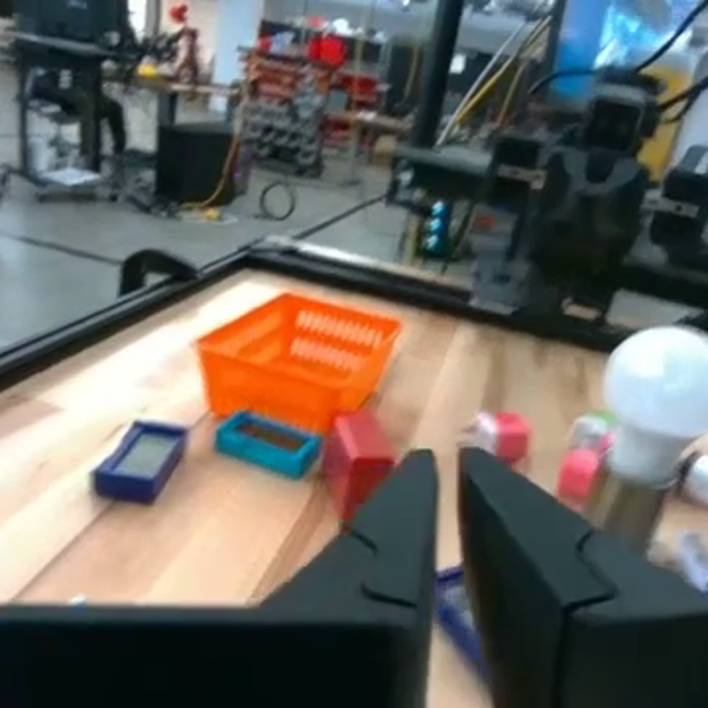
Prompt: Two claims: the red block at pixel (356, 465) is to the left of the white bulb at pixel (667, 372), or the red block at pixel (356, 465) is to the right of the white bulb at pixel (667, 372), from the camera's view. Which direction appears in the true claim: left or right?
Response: Left.

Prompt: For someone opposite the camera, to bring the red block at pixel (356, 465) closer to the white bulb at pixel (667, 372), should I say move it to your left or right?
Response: Left.

